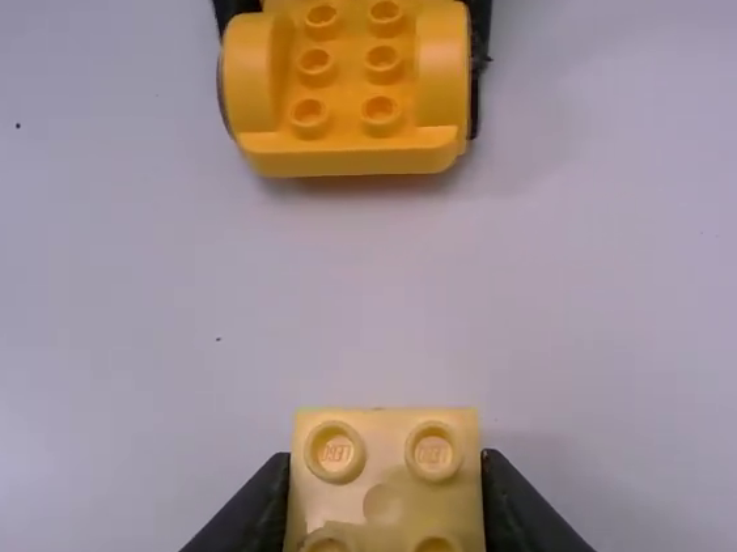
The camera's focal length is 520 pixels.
Judging by eye, the spot at (18, 362) is 125 mm from the camera.
In terms of distance to the camera, between the spot at (219, 529) and the spot at (30, 203) the larger belongs to the spot at (30, 203).
The depth of the spot at (614, 369) is 105 mm.
Measured from the camera, the farther of the spot at (475, 519) and the spot at (380, 185) is the spot at (380, 185).
The actual distance between the spot at (219, 529) and the spot at (18, 362) is close to 89 mm.
The spot at (467, 170) appears at a camera distance of 132 mm.
